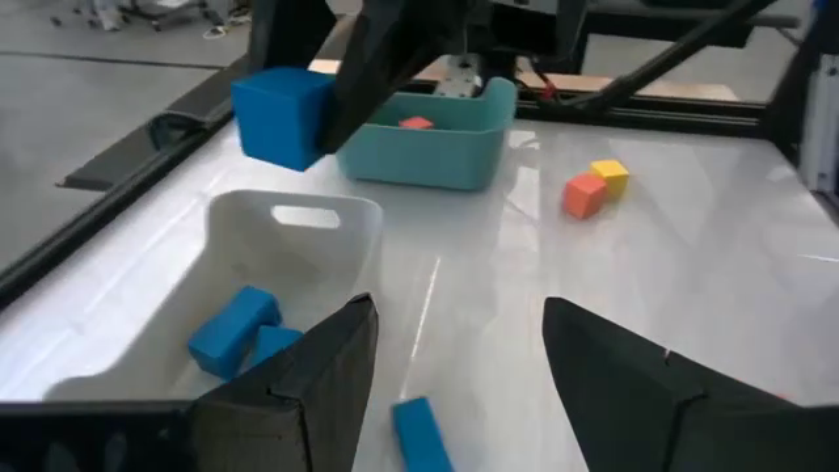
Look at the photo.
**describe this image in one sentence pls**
A wrist view over a white table shows a black gripper's fingers, another black gripper holding a blue block near a white bin, a teal bin behind it, and a few colored blocks on the table.

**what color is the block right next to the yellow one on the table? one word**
Red

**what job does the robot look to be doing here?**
sorting blocks into bins

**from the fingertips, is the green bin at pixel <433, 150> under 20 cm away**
No.

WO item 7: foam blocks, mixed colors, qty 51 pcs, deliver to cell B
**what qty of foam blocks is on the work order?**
51 pcs

